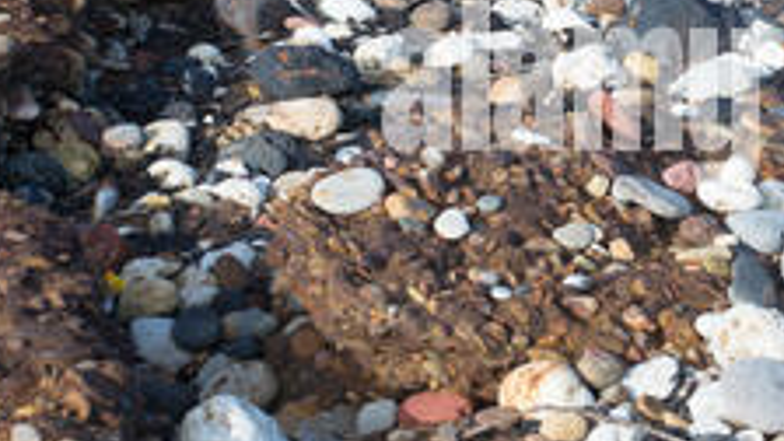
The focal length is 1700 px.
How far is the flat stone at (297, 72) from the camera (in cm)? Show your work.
Opposite edges: (248, 74), (355, 67)
Real span ≈ 20.8 cm
Apparent span = √((355 - 248)² + (74 - 67)²) = 107 px
Distance from the camera = focal length · real span / apparent span = 1700 · 20.8 / 107 = 330.5 cm
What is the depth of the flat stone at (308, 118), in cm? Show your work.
Opposite edges: (262, 122), (343, 115)
Real span ≈ 15.2 cm
Apparent span = √((343 - 262)² + (122 - 115)²) = 81 px
Distance from the camera = focal length · real span / apparent span = 1700 · 15.2 / 81 = 319.0 cm
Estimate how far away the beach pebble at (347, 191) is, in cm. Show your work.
Opposite edges: (309, 201), (385, 183)
Real span ≈ 13.1 cm
Apparent span = √((385 - 309)² + (201 - 183)²) = 78 px
Distance from the camera = focal length · real span / apparent span = 1700 · 13.1 / 78 = 285.5 cm
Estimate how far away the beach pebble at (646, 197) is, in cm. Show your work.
Opposite edges: (611, 182), (691, 212)
Real span ≈ 14.6 cm
Apparent span = √((691 - 611)² + (212 - 182)²) = 85 px
Distance from the camera = focal length · real span / apparent span = 1700 · 14.6 / 85 = 292.0 cm
